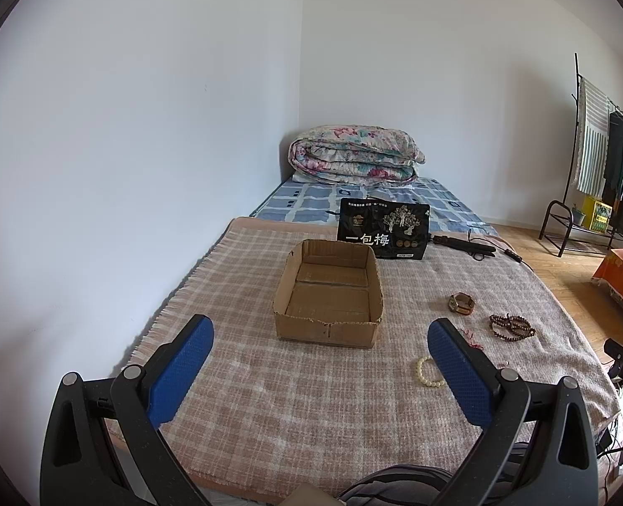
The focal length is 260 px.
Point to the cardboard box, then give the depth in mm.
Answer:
(329, 292), 524 mm

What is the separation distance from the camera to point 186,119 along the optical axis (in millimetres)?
473

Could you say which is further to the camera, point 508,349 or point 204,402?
point 508,349

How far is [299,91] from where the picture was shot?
1.576 m

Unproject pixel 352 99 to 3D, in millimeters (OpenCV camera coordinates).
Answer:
(279, -1071, 1564)

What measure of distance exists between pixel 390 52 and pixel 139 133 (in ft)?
5.844

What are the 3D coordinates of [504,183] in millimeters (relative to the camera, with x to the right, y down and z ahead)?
(1609, -565, 1651)

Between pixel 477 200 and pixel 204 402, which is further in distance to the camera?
pixel 477 200

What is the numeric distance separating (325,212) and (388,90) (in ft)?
3.972

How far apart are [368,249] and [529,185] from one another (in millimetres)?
2122

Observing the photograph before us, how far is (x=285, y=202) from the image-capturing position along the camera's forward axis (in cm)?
110.1

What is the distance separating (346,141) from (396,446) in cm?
130.2

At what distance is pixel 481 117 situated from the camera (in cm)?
144.9

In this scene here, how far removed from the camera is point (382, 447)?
0.249 m

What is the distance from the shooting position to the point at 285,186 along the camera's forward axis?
135.5 cm

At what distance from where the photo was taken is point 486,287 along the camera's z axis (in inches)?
20.87

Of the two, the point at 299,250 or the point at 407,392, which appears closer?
the point at 407,392

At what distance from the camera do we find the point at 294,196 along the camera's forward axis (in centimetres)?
118.7
